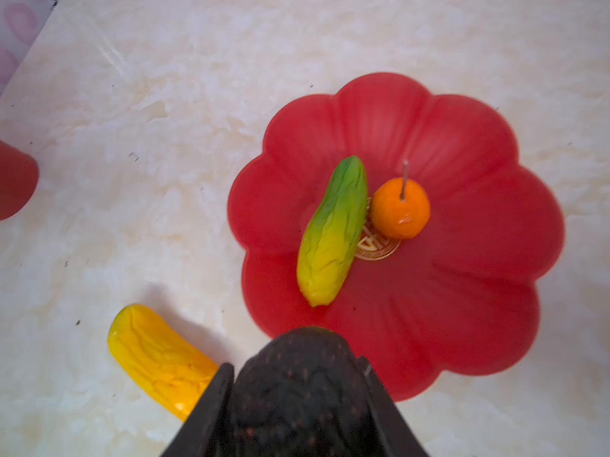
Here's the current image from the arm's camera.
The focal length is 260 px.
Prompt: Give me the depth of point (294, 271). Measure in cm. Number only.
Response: 23.7

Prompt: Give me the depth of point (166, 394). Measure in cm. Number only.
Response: 19.0

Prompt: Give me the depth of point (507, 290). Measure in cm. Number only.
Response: 19.8

